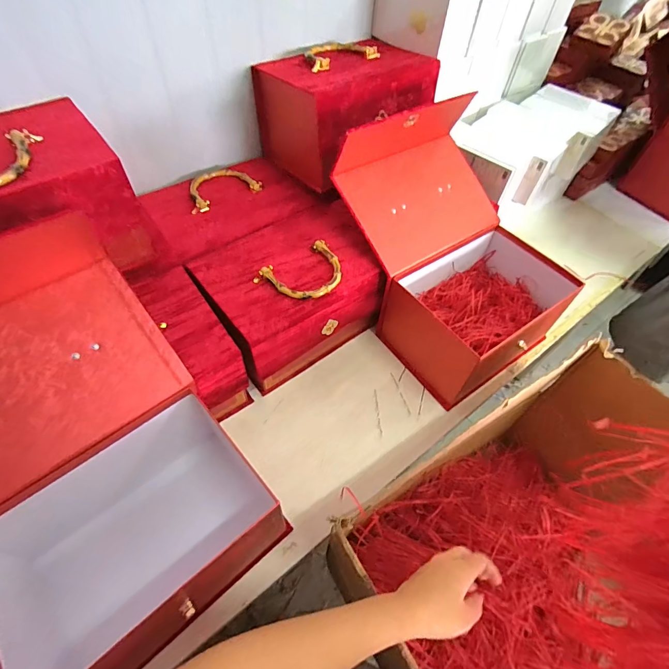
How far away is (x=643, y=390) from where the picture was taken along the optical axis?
22.78 inches

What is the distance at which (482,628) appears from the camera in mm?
570

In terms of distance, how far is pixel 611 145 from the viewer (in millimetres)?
1041

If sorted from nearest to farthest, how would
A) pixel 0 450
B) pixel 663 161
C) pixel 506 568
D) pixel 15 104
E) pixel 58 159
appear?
pixel 0 450 → pixel 58 159 → pixel 15 104 → pixel 506 568 → pixel 663 161

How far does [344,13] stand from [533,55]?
0.489 meters

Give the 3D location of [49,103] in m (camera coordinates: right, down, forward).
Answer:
(-0.428, -0.346, 0.576)

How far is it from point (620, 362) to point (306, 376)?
0.527 meters

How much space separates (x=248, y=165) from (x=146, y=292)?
0.386 m

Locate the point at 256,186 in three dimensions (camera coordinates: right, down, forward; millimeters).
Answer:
(-160, -304, 790)

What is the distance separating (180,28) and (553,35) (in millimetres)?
862

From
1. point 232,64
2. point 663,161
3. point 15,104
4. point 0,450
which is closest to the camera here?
point 0,450

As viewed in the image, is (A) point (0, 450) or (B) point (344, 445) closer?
(A) point (0, 450)

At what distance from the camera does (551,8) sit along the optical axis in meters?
0.867

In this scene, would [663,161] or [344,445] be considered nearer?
[344,445]

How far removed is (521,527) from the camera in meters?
0.695

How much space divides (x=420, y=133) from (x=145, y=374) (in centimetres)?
60.8

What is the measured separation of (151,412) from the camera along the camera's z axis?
1.653 feet

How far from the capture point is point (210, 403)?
0.593 m

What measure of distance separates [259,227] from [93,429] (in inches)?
17.57

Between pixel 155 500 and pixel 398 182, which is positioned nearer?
pixel 155 500

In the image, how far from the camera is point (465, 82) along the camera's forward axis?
836 mm

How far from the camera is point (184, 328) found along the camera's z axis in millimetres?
578

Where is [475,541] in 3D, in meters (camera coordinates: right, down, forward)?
(0.239, 0.350, 0.651)
